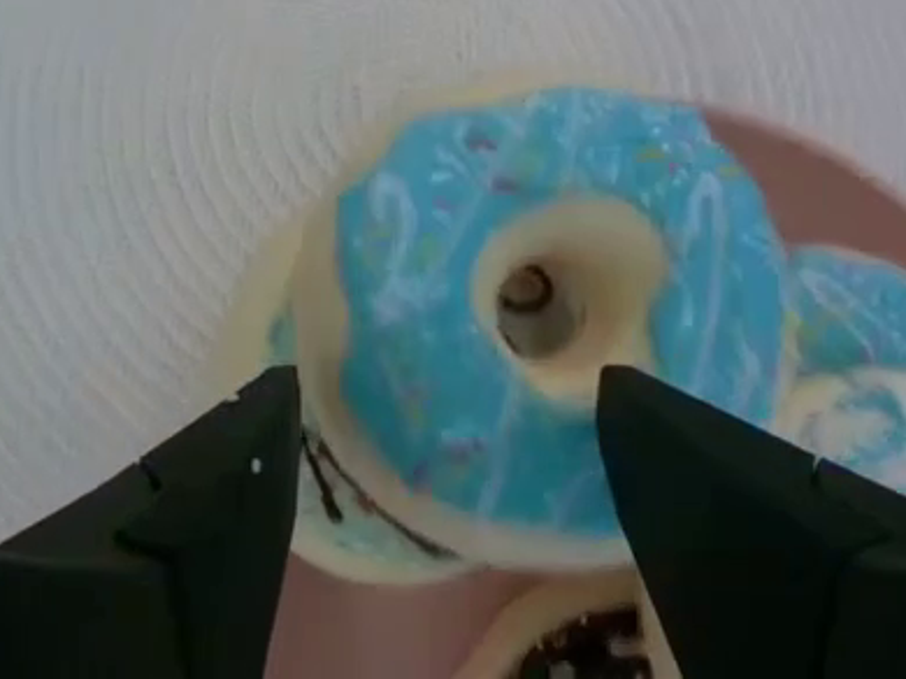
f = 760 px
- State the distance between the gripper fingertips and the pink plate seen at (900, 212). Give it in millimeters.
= 154
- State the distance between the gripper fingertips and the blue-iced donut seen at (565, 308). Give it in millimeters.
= 33
